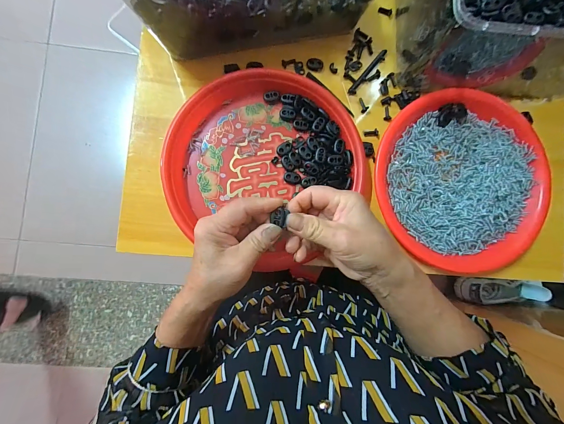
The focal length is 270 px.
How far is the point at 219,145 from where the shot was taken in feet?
1.124

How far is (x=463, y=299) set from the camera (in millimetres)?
803

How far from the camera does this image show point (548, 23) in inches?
12.98

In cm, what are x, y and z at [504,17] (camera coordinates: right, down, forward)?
(26.9, -23.5, 32.6)

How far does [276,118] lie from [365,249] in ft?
0.679

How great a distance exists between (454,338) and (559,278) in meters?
0.248

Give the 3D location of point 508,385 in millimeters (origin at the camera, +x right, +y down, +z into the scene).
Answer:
(223, 170, 265)

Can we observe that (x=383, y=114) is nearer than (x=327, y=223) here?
No

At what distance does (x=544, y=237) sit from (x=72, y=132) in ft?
4.018

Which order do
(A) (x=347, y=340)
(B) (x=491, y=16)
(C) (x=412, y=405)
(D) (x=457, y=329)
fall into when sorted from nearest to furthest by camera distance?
(C) (x=412, y=405) < (A) (x=347, y=340) < (D) (x=457, y=329) < (B) (x=491, y=16)

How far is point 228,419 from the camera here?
0.594ft

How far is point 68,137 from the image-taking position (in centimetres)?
88.9

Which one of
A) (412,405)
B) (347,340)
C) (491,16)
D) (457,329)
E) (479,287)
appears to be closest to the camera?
(412,405)

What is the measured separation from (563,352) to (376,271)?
0.601 m

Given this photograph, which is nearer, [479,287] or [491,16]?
[491,16]

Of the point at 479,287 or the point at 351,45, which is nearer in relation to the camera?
the point at 351,45

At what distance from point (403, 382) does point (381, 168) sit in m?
0.229

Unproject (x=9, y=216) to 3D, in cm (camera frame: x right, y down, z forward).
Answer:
(-127.9, 2.0, 126.4)

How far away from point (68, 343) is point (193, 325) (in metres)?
0.828

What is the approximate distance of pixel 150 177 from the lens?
1.117 feet

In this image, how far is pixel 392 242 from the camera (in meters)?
0.246

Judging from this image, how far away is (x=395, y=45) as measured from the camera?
365mm

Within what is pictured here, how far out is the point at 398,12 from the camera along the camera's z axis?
1.209 feet
